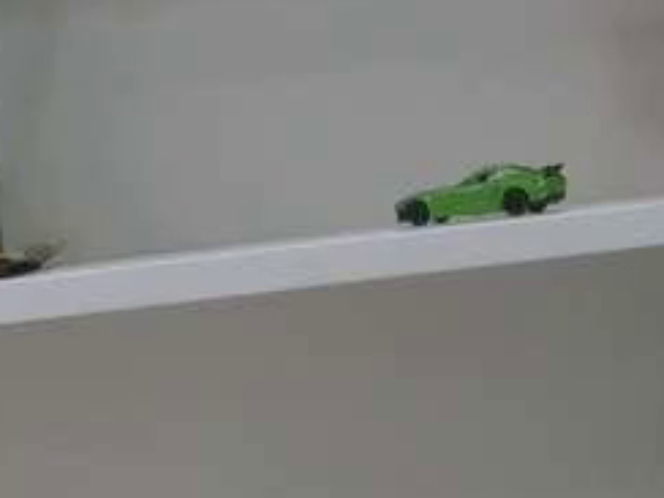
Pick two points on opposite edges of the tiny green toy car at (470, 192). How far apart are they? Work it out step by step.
Actual span ≈ 7.7 cm
Endpoints: (403, 199), (565, 184)
Apparent span = √((565 − 403)² + (199 − 184)²) = 163 px
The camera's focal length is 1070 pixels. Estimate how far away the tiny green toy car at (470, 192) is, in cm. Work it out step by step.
Distance = focal length × actual span / apparent span = 1070 × 7.7 / 163 = 50.5 cm
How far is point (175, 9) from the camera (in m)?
0.669
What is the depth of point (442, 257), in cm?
45.0
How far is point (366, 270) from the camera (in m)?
0.451
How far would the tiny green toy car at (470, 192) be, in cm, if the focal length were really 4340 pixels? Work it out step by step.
Distance = focal length × actual span / apparent span = 4340 × 7.7 / 163 = 205.0 cm
